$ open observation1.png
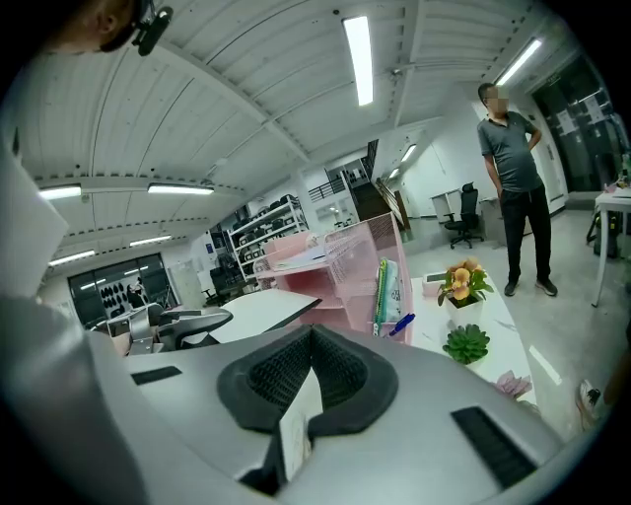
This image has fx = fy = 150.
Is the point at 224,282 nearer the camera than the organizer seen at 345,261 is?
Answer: no
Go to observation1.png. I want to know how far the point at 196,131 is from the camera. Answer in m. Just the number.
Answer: 1.36
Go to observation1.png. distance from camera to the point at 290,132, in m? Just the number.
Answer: 2.22
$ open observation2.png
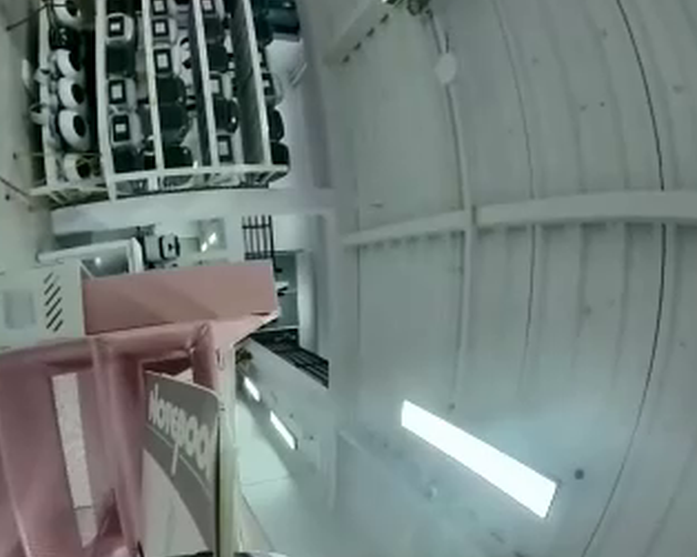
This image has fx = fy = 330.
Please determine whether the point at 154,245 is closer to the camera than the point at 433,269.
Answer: no
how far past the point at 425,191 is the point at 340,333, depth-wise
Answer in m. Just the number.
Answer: 0.76
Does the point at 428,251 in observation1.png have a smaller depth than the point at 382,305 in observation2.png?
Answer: yes
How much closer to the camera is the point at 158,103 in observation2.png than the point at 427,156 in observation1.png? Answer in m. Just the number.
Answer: 0.76
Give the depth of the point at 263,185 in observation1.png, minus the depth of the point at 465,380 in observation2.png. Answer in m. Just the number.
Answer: 1.07
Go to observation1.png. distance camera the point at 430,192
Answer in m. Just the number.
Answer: 3.84
